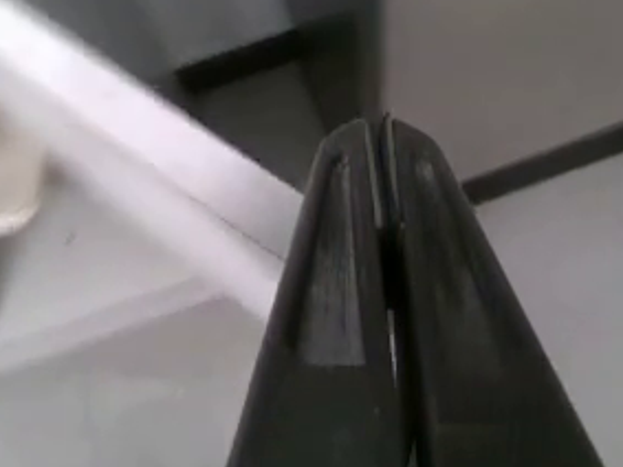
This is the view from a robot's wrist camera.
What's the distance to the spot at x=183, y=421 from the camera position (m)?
Looks like 1.001 meters.
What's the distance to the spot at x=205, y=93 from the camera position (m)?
Looks like 1.062 meters.
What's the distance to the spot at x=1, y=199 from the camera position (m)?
Looks like 0.622 meters.
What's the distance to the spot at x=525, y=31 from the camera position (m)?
Looks like 0.505 meters.
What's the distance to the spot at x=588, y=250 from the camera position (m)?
Looks like 1.001 meters.
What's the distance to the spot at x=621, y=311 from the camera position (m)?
Looks like 0.983 meters.
